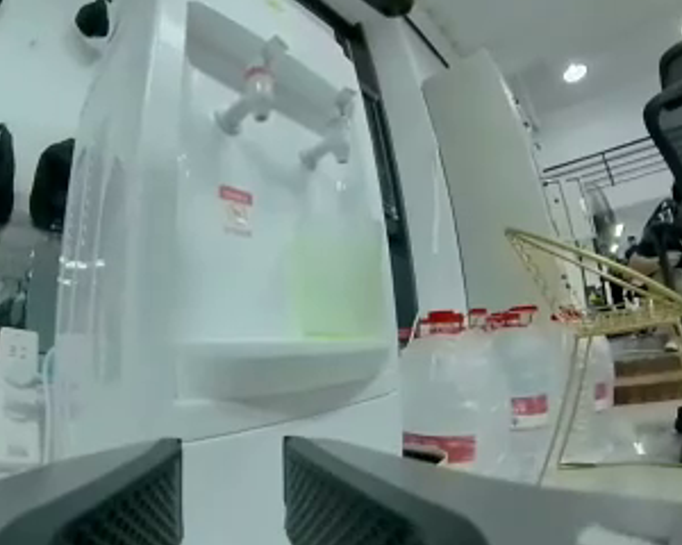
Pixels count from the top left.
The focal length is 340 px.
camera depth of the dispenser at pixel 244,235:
0.269 m
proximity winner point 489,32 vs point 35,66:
point 35,66
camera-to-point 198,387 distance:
0.177 m
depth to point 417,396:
0.761 m
